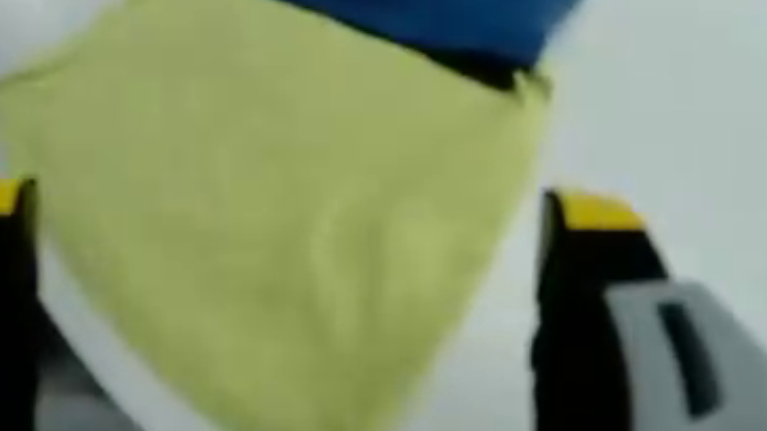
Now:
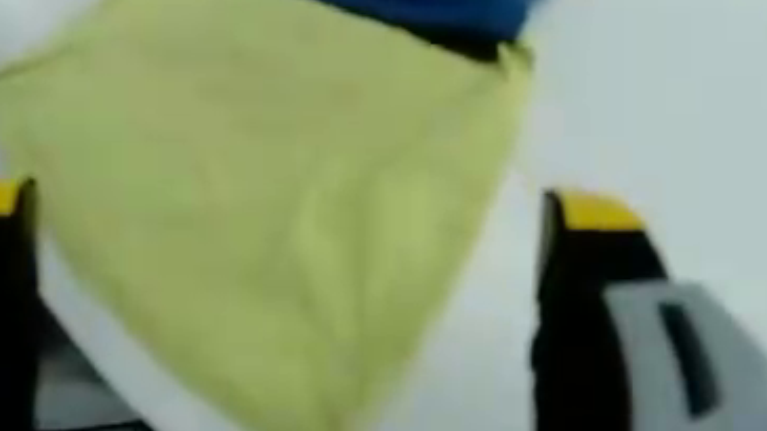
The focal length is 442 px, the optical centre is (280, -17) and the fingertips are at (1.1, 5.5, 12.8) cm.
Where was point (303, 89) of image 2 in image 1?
[313, 109]
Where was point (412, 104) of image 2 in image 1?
[425, 128]
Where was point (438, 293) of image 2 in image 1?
[450, 318]
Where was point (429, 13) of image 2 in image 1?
[443, 36]
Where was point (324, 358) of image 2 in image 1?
[330, 377]
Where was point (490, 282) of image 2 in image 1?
[501, 307]
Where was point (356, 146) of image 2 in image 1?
[367, 168]
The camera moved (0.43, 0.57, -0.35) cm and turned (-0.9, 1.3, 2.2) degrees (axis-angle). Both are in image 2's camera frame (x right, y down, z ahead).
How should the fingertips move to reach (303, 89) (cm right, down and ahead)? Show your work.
In image 1: (313, 109)
Lens distortion: too large to triangulate
Depth ≈ 25.6 cm
Right of the camera = (x − centre x) × depth ÷ focal length = (303 − 280) × 25.6 ÷ 442 = 1.3 cm
Down from the camera = (y − centre y) × depth ÷ focal length = (89 − (-17)) × 25.6 ÷ 442 = 6.1 cm
Offset = (right, down, depth) − fingertips = (1.3, 6.1, 25.6) − (1.1, 5.5, 12.8) = (0.2, 0.6, 12.8) cm
Would closing now pinch that exact spot? no
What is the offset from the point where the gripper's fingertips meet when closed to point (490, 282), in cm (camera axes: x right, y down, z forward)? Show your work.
In image 1: (501, 307)
Lens distortion: too large to triangulate
Depth ≈ 13.8 cm
Right of the camera ≈ 8.8 cm
Down from the camera ≈ 12.5 cm
Offset = (right, down, depth) − fingertips = (8.8, 12.5, 13.8) − (1.1, 5.5, 12.8) = (7.7, 7.0, 1.0) cm
Would closing now pinch that exact spot? no
